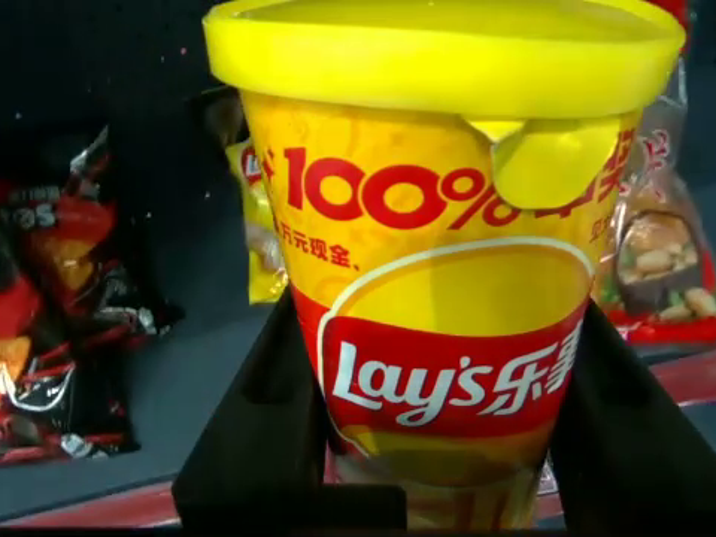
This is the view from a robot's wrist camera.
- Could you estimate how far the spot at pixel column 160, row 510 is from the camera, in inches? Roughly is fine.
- 16 in or so.
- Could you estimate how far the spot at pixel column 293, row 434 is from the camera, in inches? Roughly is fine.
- 3 in or so.
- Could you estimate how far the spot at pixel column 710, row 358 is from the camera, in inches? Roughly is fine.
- 11 in or so.
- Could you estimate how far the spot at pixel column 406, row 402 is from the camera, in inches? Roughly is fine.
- 3 in or so.
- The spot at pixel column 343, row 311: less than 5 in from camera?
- Yes.
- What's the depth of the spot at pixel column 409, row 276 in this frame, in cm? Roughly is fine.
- Somewhere near 6 cm.
